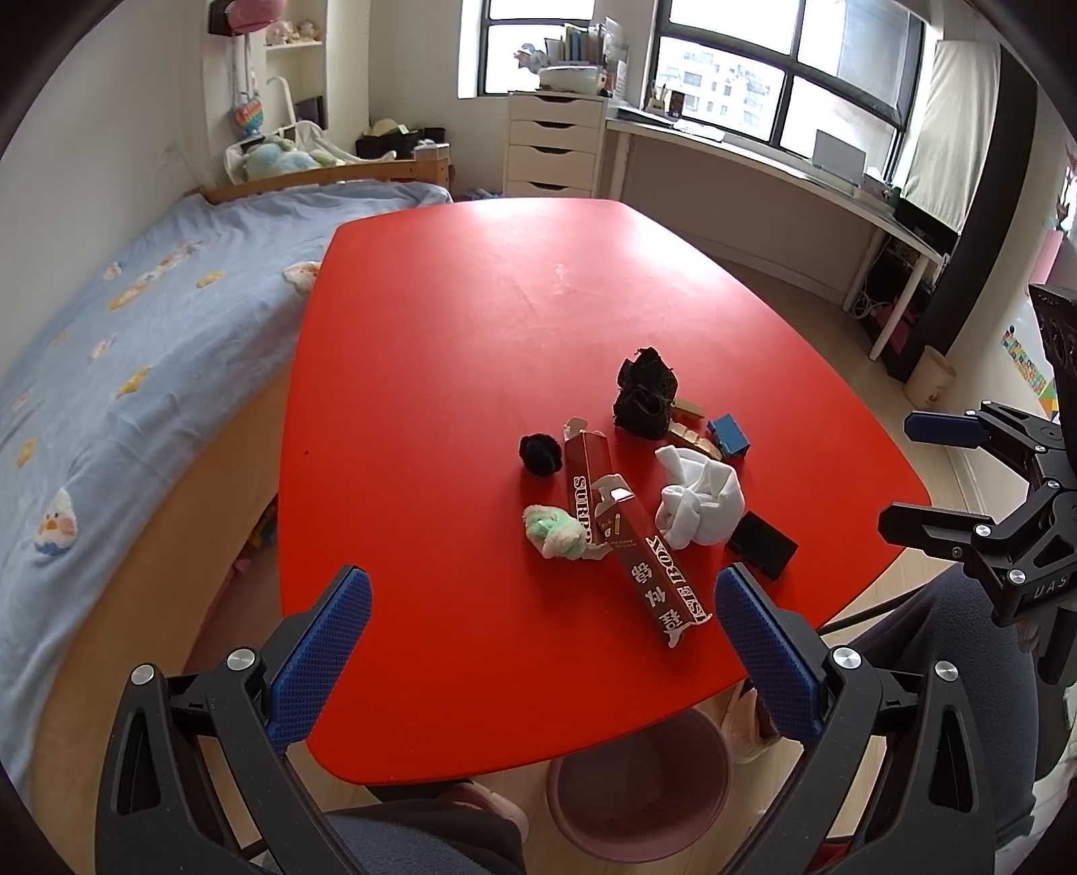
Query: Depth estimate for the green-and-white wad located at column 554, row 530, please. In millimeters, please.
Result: about 207 millimeters
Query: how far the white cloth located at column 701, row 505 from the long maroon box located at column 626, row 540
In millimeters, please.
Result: about 43 millimeters
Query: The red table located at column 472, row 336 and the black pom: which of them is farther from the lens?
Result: the red table
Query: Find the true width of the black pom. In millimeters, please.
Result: about 25 millimeters
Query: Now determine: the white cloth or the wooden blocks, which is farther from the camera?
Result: the wooden blocks
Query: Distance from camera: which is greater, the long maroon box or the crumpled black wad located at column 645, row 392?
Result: the crumpled black wad
